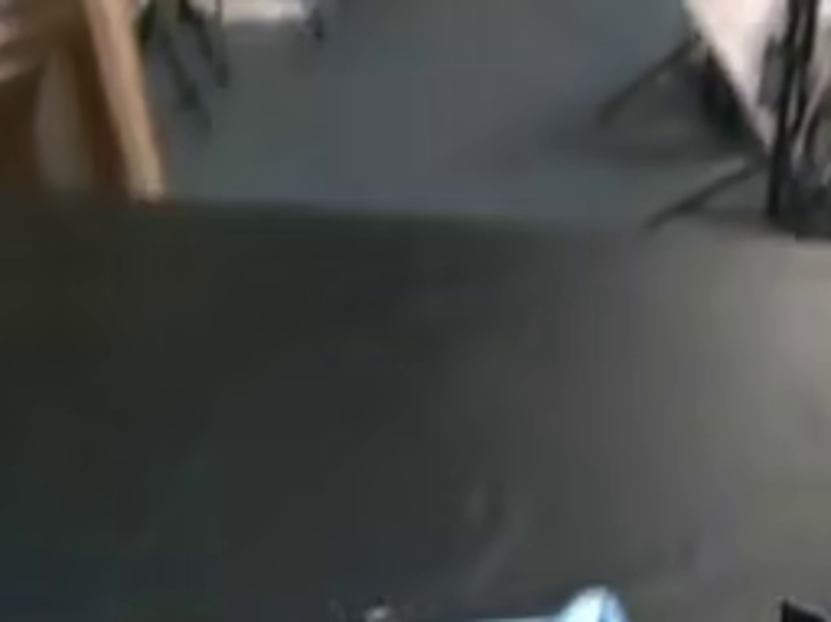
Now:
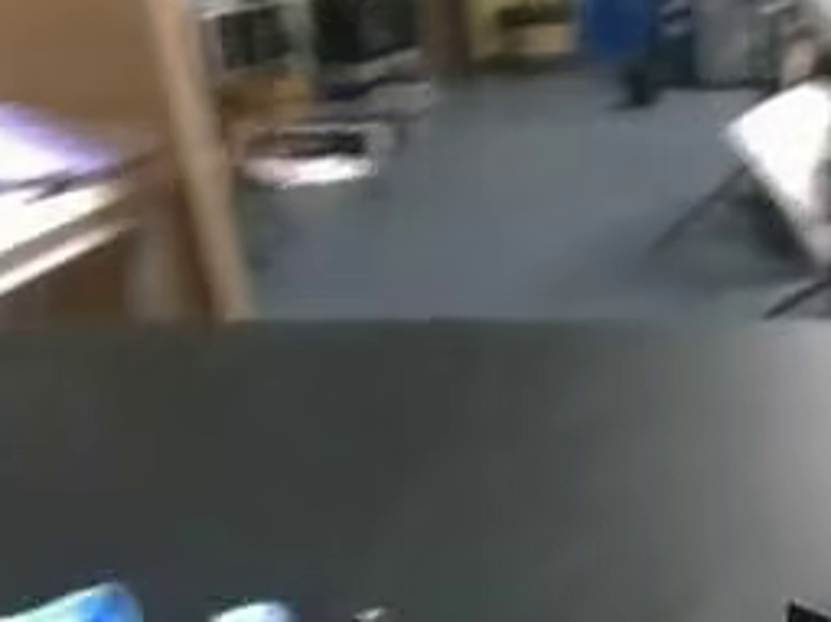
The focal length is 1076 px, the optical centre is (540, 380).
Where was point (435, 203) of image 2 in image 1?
[377, 51]
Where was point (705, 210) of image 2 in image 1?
[653, 79]
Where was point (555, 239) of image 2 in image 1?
[497, 99]
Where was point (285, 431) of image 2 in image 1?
[132, 318]
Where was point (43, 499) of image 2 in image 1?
out of view
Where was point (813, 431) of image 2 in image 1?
[650, 354]
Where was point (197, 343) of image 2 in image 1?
[60, 215]
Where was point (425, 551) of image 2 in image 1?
[247, 457]
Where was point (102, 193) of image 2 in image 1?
out of view
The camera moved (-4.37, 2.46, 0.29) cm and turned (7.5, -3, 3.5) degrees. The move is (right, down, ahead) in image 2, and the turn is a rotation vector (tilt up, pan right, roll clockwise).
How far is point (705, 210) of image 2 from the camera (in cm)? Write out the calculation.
Match in image 1: (653, 79)
Lens distortion: small
Corrected for the turn = (653, 79) rotated by (-7.5, 3, -3.5) degrees = (692, 217)
Parallax in x = 692 - 705 = -13 px
Pixels from centre = 692 - 540 = 152 px
Depth = (focal length · move right - pixels from centre · move ahead) / parallax = (1076 · (-4.37) - 152 · 0.29) / (-13) = (-4702.12 - 44.08) / (-13) = -4746.2 / (-13) = 365.1 cm
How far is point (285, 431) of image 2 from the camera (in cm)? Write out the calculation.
Match in image 1: (132, 318)
Lens distortion: small
Corrected for the turn = (132, 318) rotated by (-7.5, 3, -3.5) degrees = (196, 482)
Parallax in x = 196 - 285 = -89 px
Pixels from centre = 196 - 540 = -344 px
Depth = (focal length · move right - pixels from centre · move ahead) / parallax = (1076 · (-4.37) - (-344) · 0.29) / (-89) = (-4702.12 - (-99.76)) / (-89) = -4602.36 / (-89) = 51.7 cm
